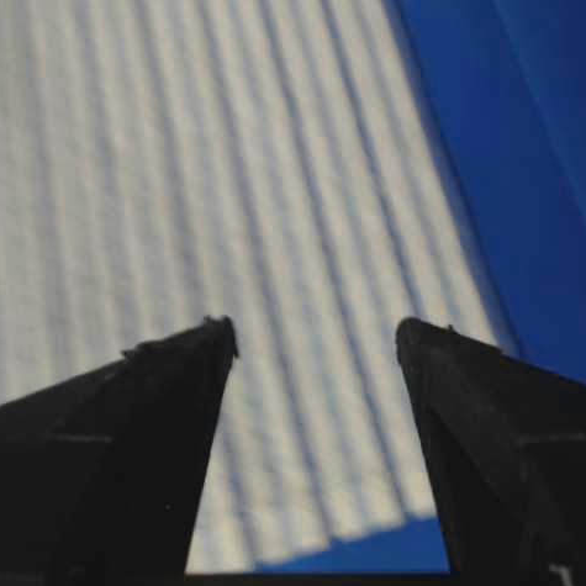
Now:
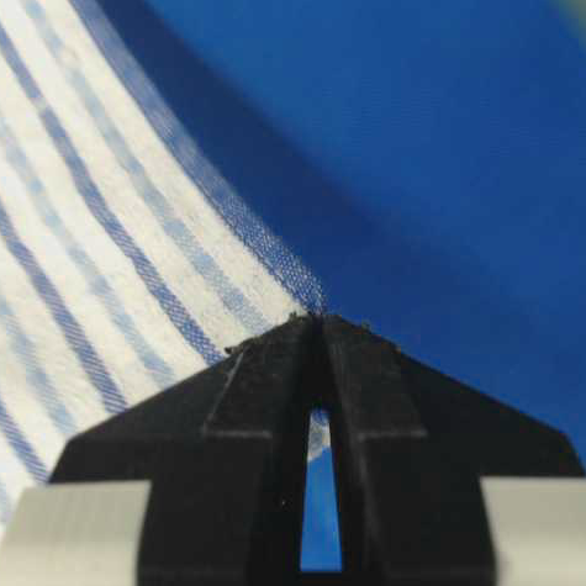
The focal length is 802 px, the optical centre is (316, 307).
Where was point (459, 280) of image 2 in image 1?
out of view
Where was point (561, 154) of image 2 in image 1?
out of view
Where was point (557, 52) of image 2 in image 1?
out of view
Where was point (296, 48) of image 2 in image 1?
out of view
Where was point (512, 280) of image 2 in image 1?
out of view
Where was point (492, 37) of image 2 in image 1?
out of view
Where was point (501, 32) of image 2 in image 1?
out of view
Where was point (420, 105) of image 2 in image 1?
out of view
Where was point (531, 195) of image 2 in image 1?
out of view
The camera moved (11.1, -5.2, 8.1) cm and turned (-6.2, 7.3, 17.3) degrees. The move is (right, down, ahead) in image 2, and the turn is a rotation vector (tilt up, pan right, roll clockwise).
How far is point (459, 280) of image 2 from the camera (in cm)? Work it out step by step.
Same point in image 1: out of view, so can't triangulate
Depth by eye ≈ 23.9 cm
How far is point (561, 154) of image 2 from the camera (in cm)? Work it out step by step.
Same point in image 1: out of view, so can't triangulate
Depth by eye ≈ 24.7 cm
